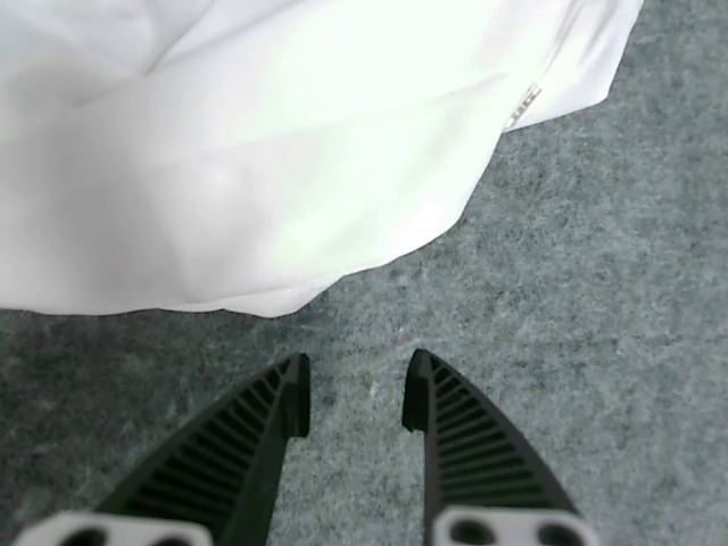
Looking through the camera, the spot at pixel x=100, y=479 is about 16.8 centimeters away.
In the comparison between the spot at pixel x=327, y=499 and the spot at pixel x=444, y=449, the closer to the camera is the spot at pixel x=444, y=449.
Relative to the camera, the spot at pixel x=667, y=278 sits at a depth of 16.9 centimeters.
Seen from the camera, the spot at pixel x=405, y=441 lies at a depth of 16.5 centimeters.
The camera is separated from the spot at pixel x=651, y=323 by 16.6 centimeters.
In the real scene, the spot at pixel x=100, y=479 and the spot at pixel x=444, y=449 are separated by 13.0 centimeters, point to point.
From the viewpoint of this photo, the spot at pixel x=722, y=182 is 17.3 centimeters away.
